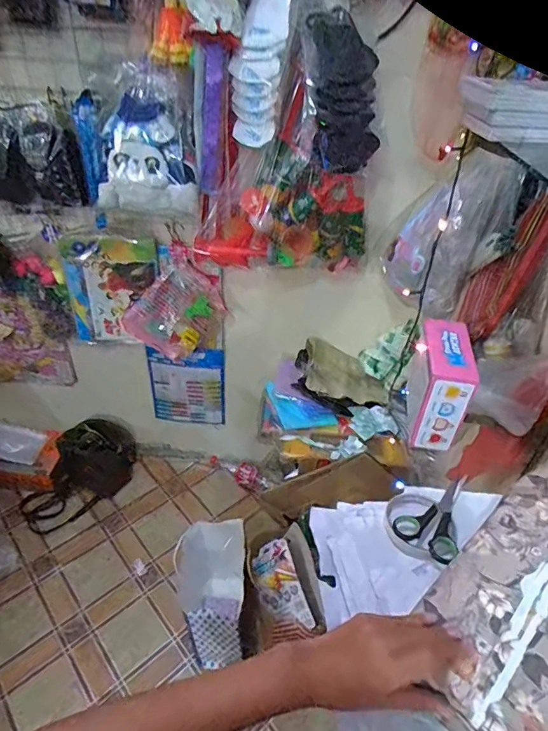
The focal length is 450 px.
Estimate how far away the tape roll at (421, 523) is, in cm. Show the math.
Endpoints: (420, 493), (420, 559)
Real span ≈ 8.0 cm
Apparent span = 559 - 493 = 66 px
Depth = focal length * real span / apparent span = 450 * 8.0 / 66 = 54.5 cm
